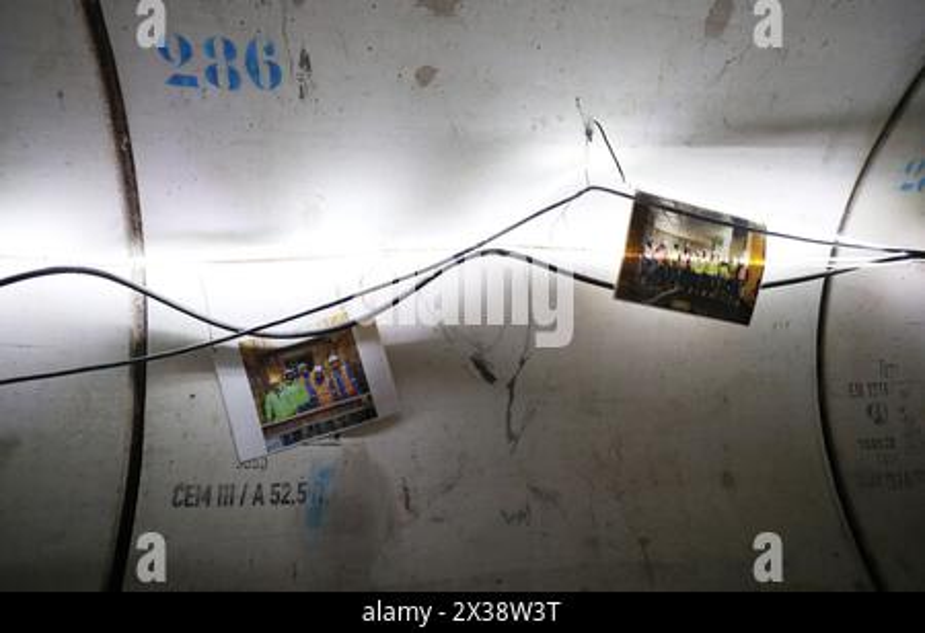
Query: how wide would u say the photo of workers in hard hats @ 693,262 is
Measure in m. Just the number.
Result: 0.28
Query: What would a ruler say the photograph taped to wall @ 305,391 is, lengthwise in m? Just the number.
Result: 0.33
